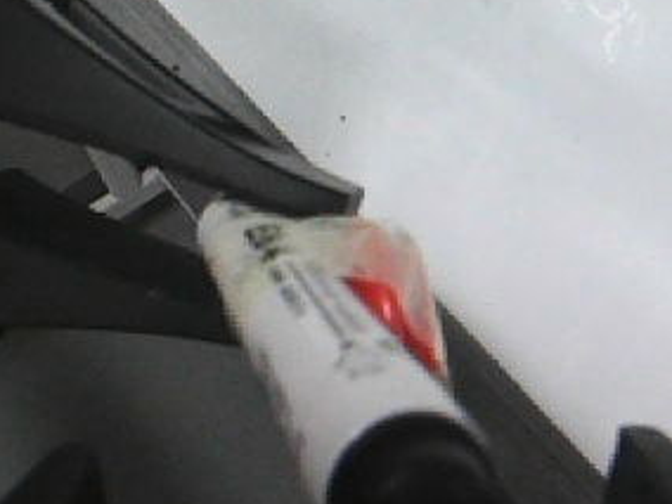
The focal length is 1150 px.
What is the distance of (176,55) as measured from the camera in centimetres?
36.4

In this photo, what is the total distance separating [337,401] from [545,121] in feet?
0.574

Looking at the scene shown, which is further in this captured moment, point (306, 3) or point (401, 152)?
point (306, 3)

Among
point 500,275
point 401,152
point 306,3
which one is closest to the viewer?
point 500,275

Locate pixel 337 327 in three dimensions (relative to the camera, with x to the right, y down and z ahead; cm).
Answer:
(0.0, 0.8, 12.3)

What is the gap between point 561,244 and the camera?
0.268 meters

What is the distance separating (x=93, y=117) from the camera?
18.5 cm

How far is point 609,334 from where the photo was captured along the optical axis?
259mm

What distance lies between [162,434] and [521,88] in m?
1.051

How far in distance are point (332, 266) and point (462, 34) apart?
6.21 inches

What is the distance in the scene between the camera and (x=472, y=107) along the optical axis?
0.286 m

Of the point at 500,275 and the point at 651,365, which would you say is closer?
the point at 651,365

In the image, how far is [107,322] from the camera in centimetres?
18.7

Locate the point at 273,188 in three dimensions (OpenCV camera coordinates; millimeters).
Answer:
(-10, -10, 188)

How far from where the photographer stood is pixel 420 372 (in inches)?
4.42

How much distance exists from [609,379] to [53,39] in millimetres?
144

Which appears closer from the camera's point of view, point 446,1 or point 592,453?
point 592,453

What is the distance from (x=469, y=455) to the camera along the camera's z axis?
0.102 meters

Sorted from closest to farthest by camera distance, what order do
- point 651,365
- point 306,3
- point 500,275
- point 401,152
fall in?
point 651,365
point 500,275
point 401,152
point 306,3

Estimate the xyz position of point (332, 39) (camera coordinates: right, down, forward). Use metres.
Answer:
(-0.001, -0.059, 0.319)

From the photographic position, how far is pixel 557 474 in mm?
264

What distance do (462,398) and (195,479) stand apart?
3.258ft

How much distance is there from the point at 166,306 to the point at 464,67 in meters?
0.128
